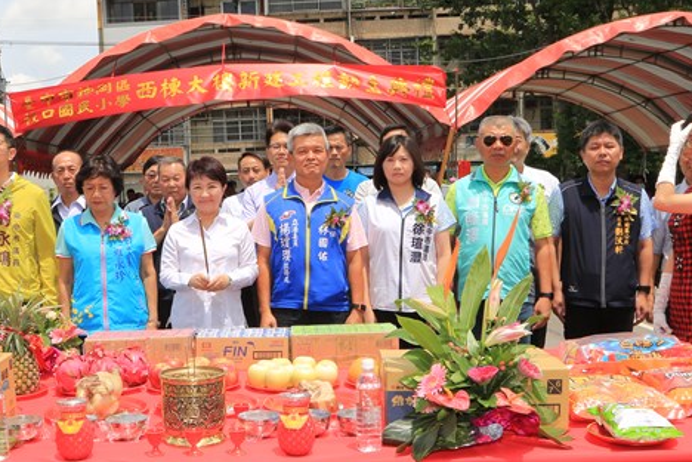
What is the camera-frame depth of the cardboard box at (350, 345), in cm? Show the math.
Opposite edges: (290, 351), (398, 346)
Actual size across the view ≈ 37.4 cm
Size in the image = √((398 - 290)² + (351 - 346)²) = 108 px
Focal length ≈ 790 px
Depth = focal length · actual size / size in the image = 790 · 37.4 / 108 = 273.6 cm
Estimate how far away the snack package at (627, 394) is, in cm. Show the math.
Opposite edges: (570, 407), (682, 408)
Actual size across the view ≈ 31.9 cm
Size in the image = √((682 - 570)² + (408 - 407)²) = 112 px
Depth = focal length · actual size / size in the image = 790 · 31.9 / 112 = 225.0 cm
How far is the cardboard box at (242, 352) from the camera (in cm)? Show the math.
Opposite edges: (194, 351), (290, 348)
Actual size across the view ≈ 33.5 cm
Size in the image = √((290 - 194)² + (351 - 348)²) = 96 px
Depth = focal length · actual size / size in the image = 790 · 33.5 / 96 = 275.7 cm
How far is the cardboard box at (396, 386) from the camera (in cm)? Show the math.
Opposite edges: (395, 349), (397, 420)
Actual size across the view ≈ 18.9 cm
Size in the image = √((397 - 395)² + (420 - 349)²) = 71 px
Depth = focal length · actual size / size in the image = 790 · 18.9 / 71 = 210.3 cm
